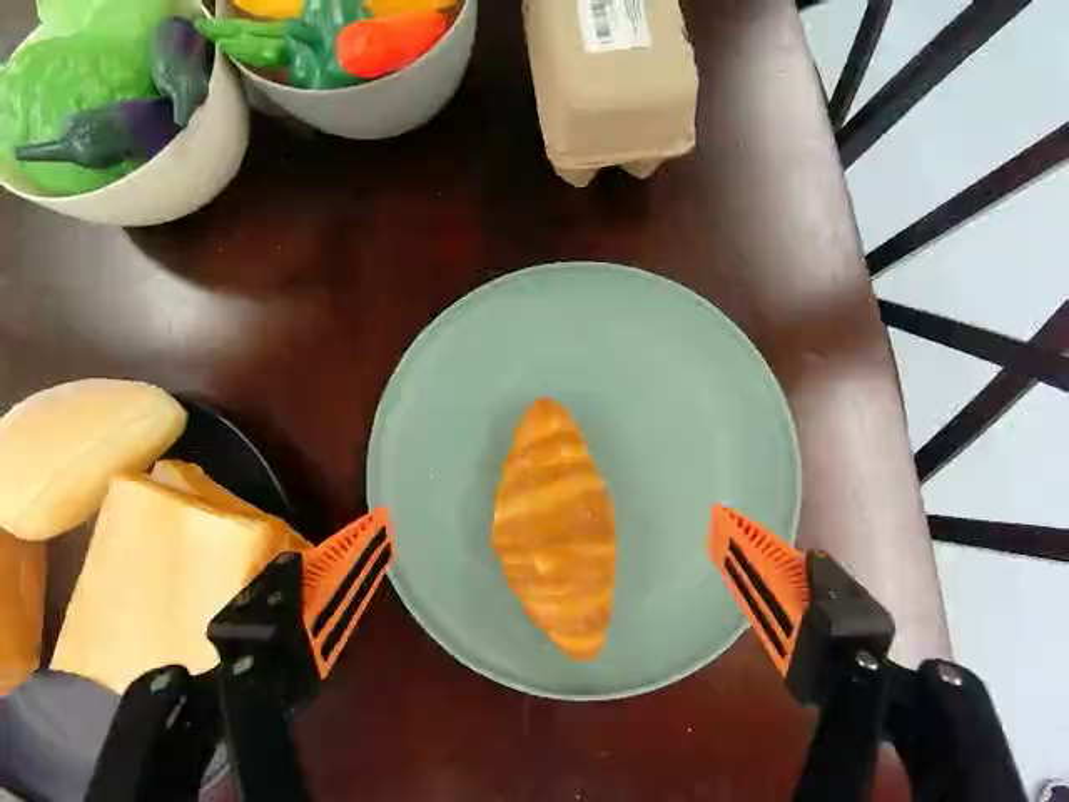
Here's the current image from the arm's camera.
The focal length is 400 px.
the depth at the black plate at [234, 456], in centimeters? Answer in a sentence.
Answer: The distance between the lens and the black plate at [234, 456] is 25.0 cm.
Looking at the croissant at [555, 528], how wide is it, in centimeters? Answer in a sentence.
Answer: The true width of the croissant at [555, 528] is 6.4 cm.
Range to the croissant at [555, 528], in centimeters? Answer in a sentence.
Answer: From where the picture was taken, the croissant at [555, 528] is about 20.3 cm away.
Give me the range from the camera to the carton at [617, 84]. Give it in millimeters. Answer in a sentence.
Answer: The estimated depth of the carton at [617, 84] from the camera is 219 mm.
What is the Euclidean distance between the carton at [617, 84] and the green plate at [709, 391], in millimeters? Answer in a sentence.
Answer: distance from the carton at [617, 84] to the green plate at [709, 391] is roughly 183 mm
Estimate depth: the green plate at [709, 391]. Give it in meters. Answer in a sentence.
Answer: Looking through the camera, the green plate at [709, 391] is about 0.249 m away.
